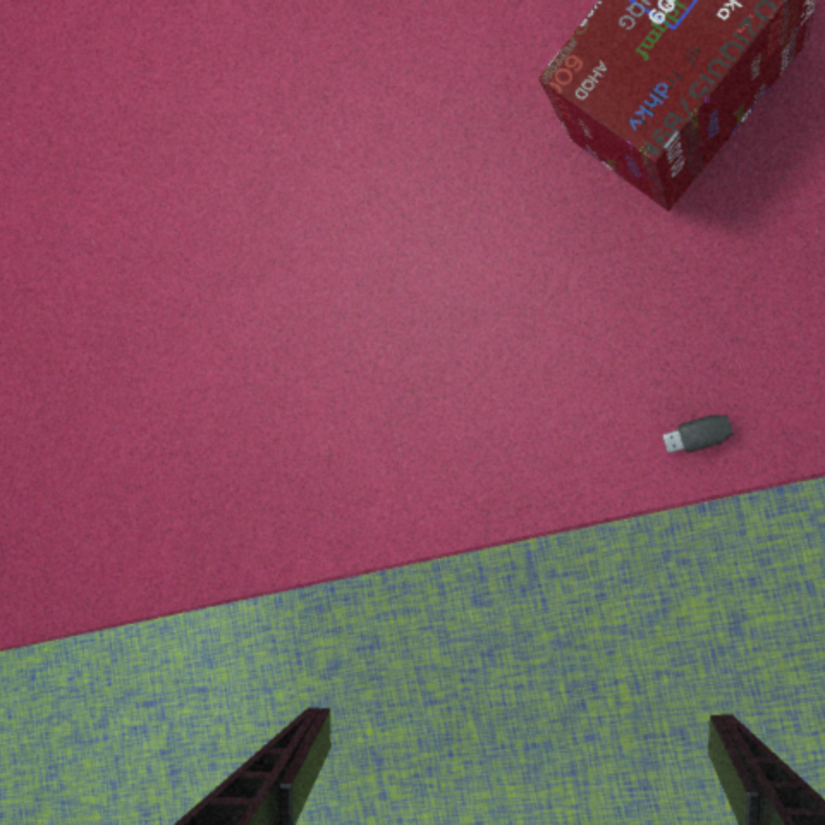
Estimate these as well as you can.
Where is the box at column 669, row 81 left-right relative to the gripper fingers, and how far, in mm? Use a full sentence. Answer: To be in line with the box at column 669, row 81, the fingertips should slide 53 mm right.
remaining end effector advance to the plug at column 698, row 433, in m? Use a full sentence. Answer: Measured along the approach axis, the fingertips are short of the plug at column 698, row 433 by 0.154 m.
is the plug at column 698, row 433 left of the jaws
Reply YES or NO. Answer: NO
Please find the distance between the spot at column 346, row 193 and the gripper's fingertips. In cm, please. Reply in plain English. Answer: Straight-line range from the fingertips to the spot at column 346, row 193: 28.6 cm.
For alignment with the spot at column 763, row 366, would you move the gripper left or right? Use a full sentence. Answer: To bring the tool in line with the spot at column 763, row 366, nudge it right.
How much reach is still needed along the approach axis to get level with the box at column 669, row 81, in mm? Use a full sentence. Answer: Along the tool axis, the box at column 669, row 81 sits beyond the tool tip by 133 mm.
